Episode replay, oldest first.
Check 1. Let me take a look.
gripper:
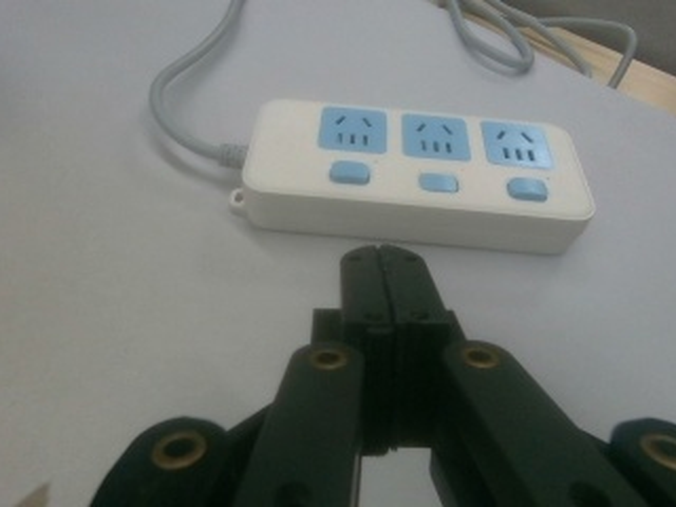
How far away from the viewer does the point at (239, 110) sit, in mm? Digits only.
284
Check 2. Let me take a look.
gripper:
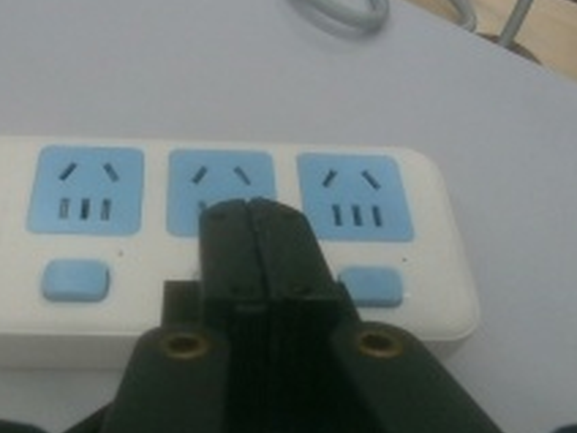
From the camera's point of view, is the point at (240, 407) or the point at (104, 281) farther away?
point at (104, 281)
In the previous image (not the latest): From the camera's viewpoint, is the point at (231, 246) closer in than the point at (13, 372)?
no
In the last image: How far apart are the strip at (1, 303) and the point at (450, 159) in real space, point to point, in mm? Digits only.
182
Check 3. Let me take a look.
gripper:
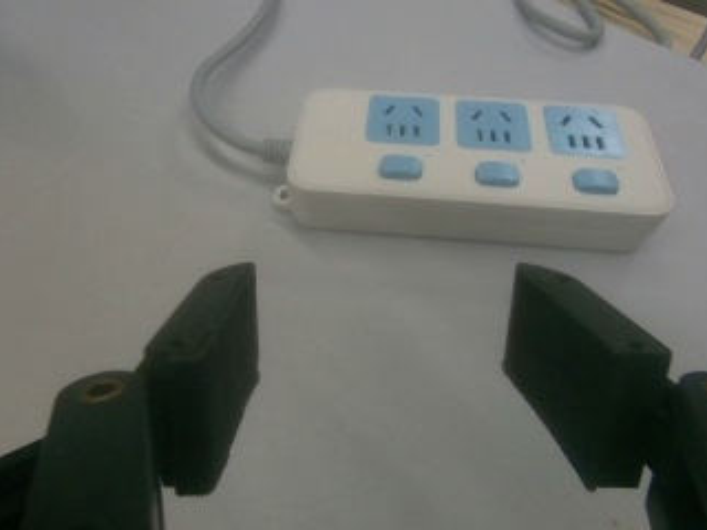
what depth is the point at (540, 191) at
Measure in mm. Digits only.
206
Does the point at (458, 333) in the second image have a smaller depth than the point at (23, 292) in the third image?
yes
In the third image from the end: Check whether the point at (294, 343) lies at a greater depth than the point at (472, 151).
no
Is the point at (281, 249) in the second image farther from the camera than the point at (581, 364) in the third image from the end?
no
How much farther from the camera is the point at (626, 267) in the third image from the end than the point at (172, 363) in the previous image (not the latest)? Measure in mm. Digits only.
163
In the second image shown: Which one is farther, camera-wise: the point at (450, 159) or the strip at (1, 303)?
point at (450, 159)
